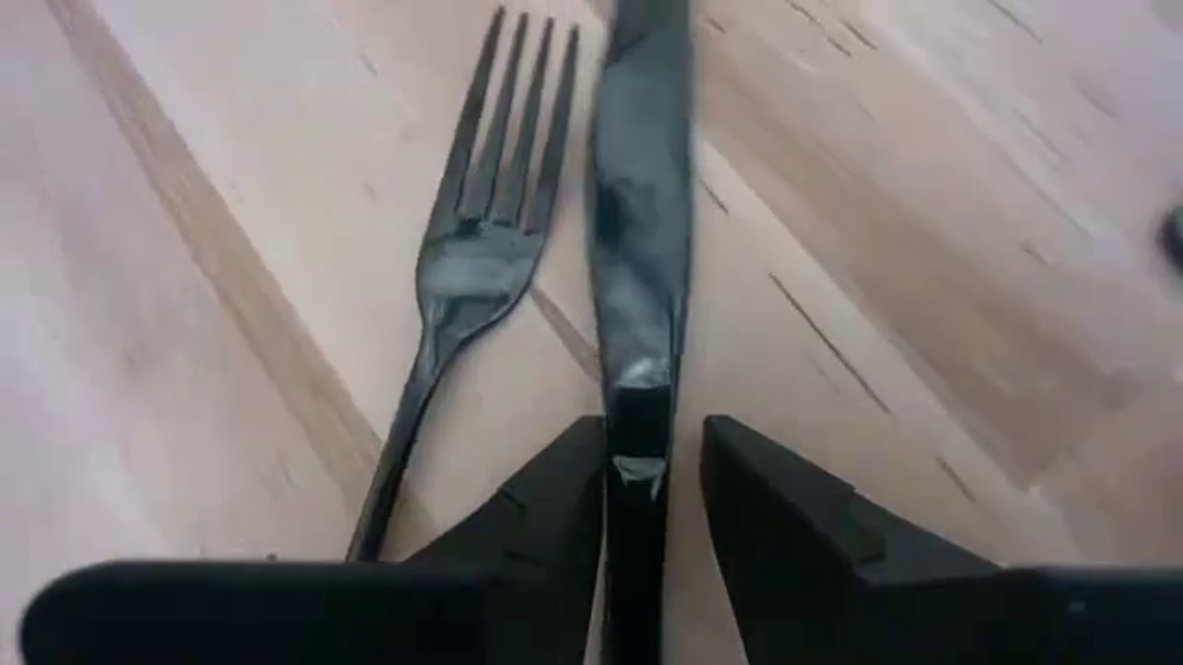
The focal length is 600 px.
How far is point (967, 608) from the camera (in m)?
0.04
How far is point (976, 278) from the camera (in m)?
0.12
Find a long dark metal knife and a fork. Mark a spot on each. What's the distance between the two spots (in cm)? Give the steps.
Long dark metal knife: pixel (638, 176), depth ≈ 11.4 cm
Fork: pixel (483, 239), depth ≈ 11.5 cm
Difference in the image plane ≈ 3.2 cm
Depth difference = 11.5 − 11.4 = 0.1 cm
Straight-line distance = √(difference in the image plane² + depth difference²) = √(3.2² + 0.1²) = 3.2 cm
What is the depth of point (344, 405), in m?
0.11
